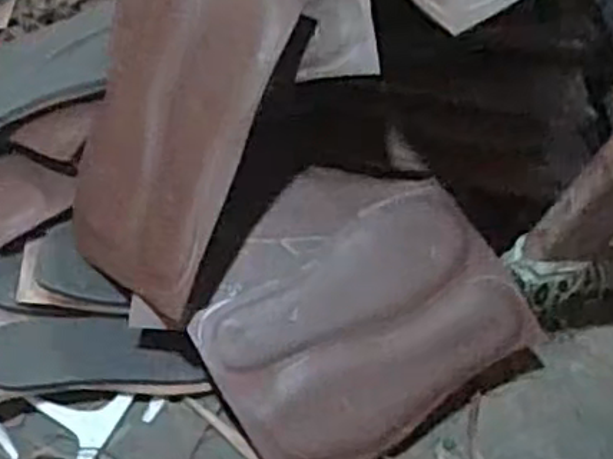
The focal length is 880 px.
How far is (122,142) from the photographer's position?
73.1 cm

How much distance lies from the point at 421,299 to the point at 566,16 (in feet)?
0.968

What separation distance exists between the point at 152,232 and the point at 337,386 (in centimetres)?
19.1

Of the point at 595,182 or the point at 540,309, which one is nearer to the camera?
the point at 595,182

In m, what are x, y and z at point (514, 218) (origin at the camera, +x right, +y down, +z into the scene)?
(0.187, -0.009, 0.859)

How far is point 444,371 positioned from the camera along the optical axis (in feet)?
2.290

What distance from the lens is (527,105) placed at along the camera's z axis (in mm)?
843

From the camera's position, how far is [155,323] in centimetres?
69.4

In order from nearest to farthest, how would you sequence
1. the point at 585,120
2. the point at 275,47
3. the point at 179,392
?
the point at 275,47 < the point at 179,392 < the point at 585,120

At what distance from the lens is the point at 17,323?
720 millimetres

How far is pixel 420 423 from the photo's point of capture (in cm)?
69.8

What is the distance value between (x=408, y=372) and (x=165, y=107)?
284mm

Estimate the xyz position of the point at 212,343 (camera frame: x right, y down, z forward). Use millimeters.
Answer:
(-73, 89, 674)

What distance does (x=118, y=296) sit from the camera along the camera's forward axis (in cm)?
71.8

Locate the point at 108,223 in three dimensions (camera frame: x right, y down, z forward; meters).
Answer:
(-0.166, -0.005, 0.725)

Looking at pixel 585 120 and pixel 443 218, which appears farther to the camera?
pixel 585 120

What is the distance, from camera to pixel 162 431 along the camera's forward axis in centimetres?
69.8

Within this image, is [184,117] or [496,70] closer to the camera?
[184,117]

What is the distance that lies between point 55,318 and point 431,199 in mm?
326

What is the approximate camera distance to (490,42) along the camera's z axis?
0.843m

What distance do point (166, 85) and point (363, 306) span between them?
9.31 inches

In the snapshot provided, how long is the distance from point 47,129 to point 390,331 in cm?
35.3

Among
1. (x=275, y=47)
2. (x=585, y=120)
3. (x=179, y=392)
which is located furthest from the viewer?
(x=585, y=120)
